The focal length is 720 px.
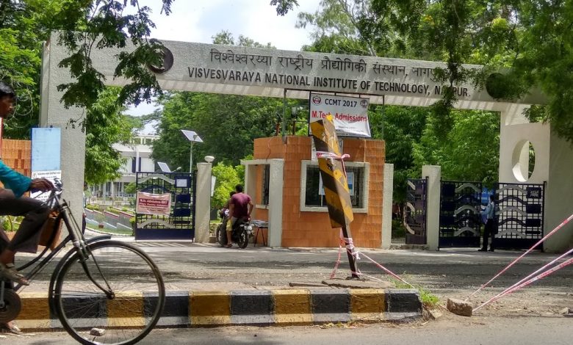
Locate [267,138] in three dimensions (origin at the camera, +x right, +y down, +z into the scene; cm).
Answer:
(-57, -100, 2106)

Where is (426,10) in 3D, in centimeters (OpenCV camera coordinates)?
(309, -358, 1589)

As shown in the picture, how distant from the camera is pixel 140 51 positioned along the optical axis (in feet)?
36.0

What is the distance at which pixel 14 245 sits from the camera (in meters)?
5.43

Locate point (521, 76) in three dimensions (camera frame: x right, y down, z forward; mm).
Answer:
(5933, -2416, 18125)

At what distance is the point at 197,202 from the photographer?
67.3ft

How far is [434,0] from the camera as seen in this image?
16453 mm

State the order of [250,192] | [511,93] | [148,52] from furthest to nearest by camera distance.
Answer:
1. [250,192]
2. [511,93]
3. [148,52]

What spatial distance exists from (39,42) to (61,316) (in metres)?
23.0

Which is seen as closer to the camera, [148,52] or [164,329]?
[164,329]

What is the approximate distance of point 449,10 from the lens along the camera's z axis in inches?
604

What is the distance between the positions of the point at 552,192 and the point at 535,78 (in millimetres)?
4061

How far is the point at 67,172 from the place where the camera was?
17.0 metres

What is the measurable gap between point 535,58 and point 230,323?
43.8 feet

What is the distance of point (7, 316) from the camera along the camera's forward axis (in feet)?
18.1

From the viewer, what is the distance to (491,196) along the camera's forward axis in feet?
67.6

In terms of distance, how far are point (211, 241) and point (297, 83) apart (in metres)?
5.65

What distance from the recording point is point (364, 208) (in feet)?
65.3

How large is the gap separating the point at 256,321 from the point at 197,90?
11853mm

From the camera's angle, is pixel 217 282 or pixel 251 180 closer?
pixel 217 282

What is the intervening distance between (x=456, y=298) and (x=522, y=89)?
36.9 feet

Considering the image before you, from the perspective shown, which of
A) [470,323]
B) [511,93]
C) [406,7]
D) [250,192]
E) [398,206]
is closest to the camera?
[470,323]

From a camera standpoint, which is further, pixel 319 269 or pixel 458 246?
pixel 458 246
